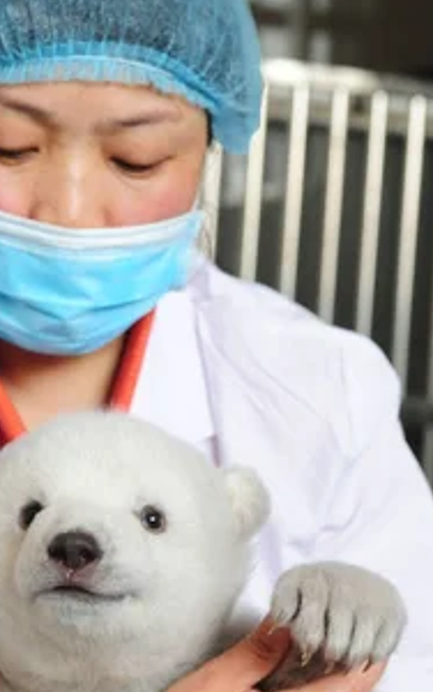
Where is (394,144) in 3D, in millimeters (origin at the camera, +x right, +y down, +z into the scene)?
(242, -272, 2122)

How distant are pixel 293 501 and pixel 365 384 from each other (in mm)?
113

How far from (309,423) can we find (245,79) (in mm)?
246

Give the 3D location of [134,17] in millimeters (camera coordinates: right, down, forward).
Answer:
(-53, -211, 1004)

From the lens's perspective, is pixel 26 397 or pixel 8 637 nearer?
pixel 8 637

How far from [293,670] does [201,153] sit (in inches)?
15.5

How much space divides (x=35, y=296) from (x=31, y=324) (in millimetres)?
30

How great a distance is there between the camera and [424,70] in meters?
3.83

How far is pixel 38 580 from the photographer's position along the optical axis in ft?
2.55

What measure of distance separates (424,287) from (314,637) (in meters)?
1.39

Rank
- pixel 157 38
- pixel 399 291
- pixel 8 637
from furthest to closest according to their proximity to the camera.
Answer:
1. pixel 399 291
2. pixel 157 38
3. pixel 8 637

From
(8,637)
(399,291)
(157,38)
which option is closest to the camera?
(8,637)

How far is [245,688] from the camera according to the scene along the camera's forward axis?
0.86 metres

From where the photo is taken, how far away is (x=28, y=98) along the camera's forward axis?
100 centimetres

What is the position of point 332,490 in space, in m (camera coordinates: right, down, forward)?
(0.08, 0.10, 1.11)

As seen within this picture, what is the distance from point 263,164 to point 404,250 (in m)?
0.22

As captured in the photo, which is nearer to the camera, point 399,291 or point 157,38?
point 157,38

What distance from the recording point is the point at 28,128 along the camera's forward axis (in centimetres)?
100

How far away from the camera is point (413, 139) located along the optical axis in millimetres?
2048

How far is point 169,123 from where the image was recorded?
3.37 feet

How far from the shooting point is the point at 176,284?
3.61 feet

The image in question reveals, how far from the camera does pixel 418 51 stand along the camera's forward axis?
12.7 ft

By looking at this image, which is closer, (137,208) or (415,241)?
(137,208)
